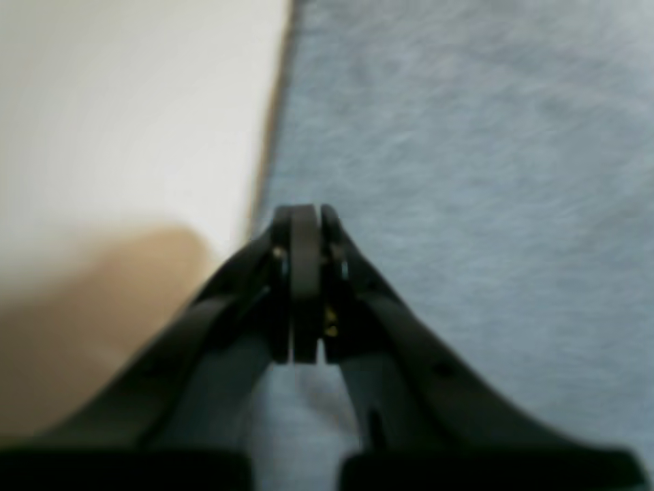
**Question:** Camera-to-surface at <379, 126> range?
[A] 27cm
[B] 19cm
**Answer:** B

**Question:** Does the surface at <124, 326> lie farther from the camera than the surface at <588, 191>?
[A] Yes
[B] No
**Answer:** B

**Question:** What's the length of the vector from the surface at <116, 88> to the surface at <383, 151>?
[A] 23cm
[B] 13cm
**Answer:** B

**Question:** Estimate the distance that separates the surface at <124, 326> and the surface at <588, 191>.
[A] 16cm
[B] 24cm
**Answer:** B

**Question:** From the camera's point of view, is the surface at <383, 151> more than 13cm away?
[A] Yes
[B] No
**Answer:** A

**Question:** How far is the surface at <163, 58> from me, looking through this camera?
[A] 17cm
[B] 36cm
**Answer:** A

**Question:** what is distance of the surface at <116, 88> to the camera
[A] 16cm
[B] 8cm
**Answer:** A

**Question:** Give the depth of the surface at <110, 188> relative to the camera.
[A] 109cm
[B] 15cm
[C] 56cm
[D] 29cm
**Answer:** B

